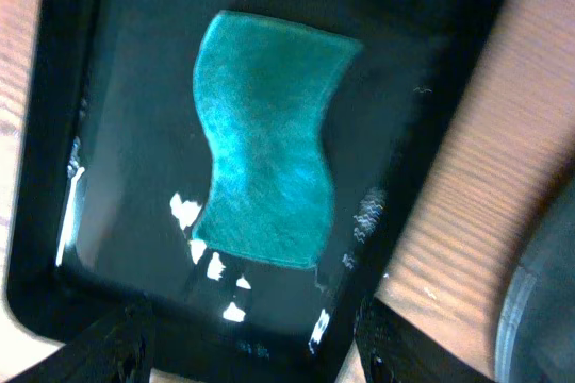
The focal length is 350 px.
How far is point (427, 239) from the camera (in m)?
0.209
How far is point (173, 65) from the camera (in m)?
0.186
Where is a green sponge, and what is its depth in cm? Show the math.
Pixel: (272, 62)
Opposite edges: (244, 258), (283, 21)
Size in pixels = sqrt((283 - 244)^2 + (258 - 21)^2) = 240 px
Real size ≈ 13.4 cm
Depth = focal length * real size / size in pixels = 350 * 13.4 / 240 = 19.5 cm
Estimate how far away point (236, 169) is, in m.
0.198
